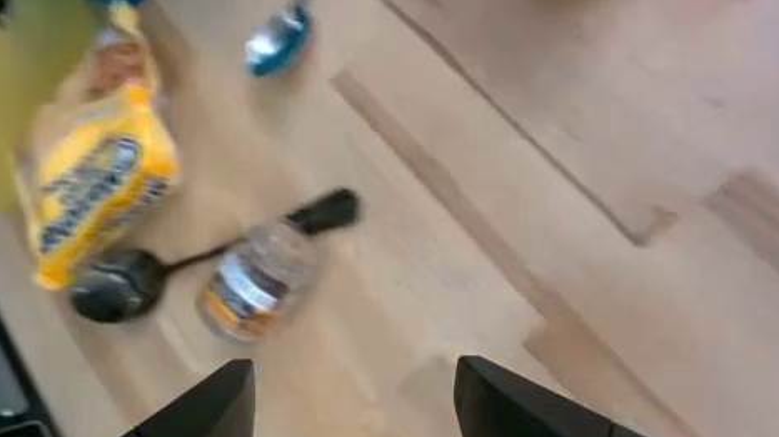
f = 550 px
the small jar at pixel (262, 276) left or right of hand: left
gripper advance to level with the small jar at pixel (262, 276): 5.7 in
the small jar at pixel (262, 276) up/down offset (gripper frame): 1.0 in down
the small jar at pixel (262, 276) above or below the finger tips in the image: above
